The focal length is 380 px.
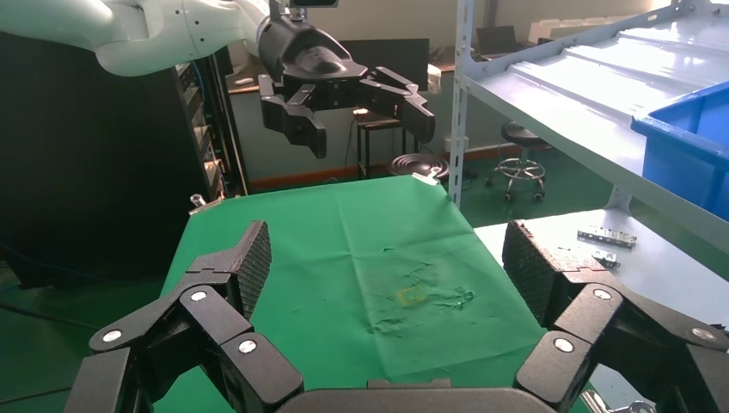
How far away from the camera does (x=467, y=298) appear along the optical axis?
61.2cm

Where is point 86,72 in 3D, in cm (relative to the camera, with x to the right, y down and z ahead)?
(-110.3, -54.2, 145.9)

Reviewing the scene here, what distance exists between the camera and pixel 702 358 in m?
0.080

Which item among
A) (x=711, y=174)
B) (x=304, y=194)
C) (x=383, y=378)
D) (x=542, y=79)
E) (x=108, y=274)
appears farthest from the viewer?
(x=108, y=274)

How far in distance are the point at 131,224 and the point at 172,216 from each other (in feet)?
0.661

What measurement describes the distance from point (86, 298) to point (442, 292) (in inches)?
82.05

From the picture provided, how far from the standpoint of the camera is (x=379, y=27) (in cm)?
251.8

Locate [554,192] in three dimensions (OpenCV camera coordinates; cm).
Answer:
(130.4, -12.7, 259.2)

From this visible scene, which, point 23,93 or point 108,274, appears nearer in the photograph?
point 23,93

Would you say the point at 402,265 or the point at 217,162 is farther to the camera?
the point at 217,162

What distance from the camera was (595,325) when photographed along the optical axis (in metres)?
0.087

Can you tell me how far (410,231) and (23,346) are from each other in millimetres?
1984

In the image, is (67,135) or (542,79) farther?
(67,135)

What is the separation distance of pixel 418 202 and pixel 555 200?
2002 mm

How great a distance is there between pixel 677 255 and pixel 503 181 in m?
1.987

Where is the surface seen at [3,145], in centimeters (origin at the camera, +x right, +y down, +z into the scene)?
(-151.2, -26.9, 154.5)

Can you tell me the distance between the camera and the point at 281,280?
675 mm

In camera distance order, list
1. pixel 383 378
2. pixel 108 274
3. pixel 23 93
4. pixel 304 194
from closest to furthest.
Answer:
pixel 383 378, pixel 304 194, pixel 23 93, pixel 108 274

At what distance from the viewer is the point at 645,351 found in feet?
0.299

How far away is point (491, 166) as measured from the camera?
9.729 ft

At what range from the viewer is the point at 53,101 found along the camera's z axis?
1.492m

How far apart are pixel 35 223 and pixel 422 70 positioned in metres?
2.236

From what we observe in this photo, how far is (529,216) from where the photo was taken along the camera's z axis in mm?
2374
